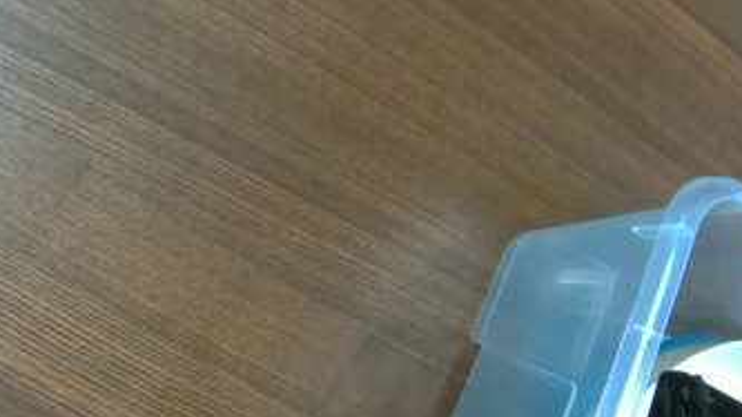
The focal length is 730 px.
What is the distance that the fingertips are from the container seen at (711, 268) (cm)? That's about 33.6 cm.
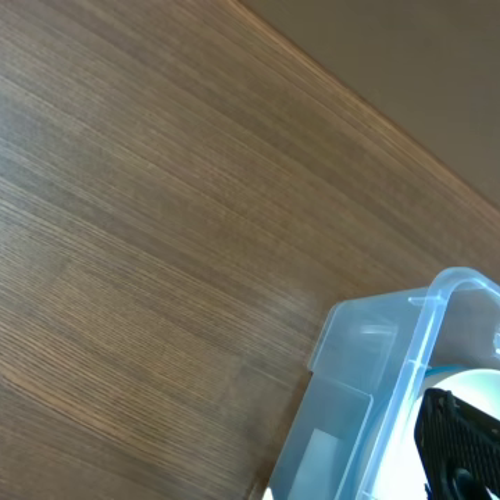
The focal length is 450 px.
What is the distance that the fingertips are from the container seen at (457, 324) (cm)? That's about 30.8 cm.
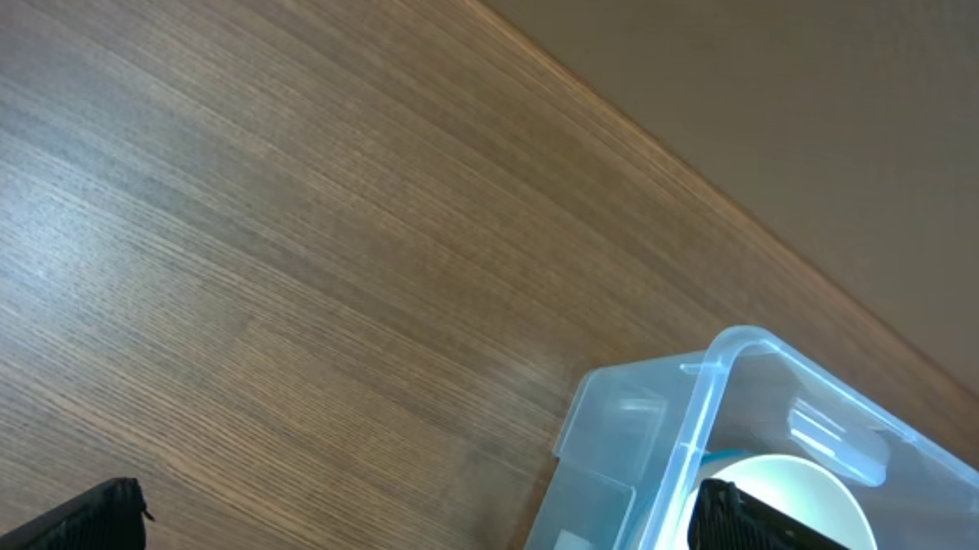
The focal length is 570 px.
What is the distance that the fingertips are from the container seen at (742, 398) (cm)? That's about 30.8 cm.
